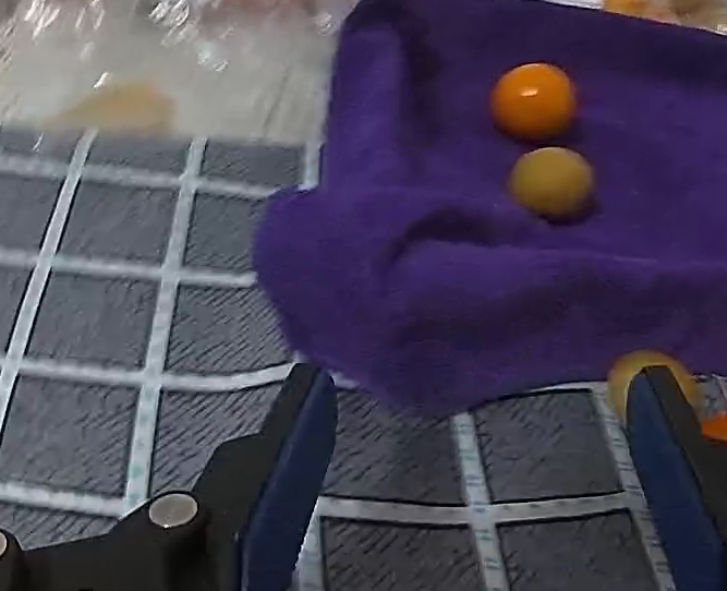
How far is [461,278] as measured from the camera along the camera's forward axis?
15.7 cm

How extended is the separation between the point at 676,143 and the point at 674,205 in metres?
0.06

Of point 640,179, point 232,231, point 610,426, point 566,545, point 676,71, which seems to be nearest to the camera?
point 566,545

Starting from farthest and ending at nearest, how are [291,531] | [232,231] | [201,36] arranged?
1. [201,36]
2. [232,231]
3. [291,531]

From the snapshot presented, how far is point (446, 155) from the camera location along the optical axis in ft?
0.80

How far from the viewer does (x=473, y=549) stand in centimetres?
14.8

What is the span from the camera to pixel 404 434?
0.17 m

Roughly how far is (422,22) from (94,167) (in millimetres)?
170

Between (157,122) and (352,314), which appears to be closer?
(352,314)

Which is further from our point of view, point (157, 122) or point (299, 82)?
point (299, 82)

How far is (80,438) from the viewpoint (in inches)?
6.27

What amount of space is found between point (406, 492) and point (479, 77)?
210mm

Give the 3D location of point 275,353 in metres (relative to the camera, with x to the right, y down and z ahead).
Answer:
(-0.024, 0.016, 0.182)

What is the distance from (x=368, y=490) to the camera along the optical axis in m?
0.16

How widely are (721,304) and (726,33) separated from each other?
0.27 meters

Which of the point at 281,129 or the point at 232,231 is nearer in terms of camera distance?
the point at 232,231

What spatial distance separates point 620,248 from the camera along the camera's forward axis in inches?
8.67

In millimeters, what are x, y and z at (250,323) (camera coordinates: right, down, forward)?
(-32, 8, 190)

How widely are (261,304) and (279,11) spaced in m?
0.17

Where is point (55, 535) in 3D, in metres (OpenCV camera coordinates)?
(-0.074, 0.058, 0.140)

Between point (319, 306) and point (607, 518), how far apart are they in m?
0.09

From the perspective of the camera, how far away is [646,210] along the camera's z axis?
238 millimetres

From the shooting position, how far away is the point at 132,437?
16.2cm
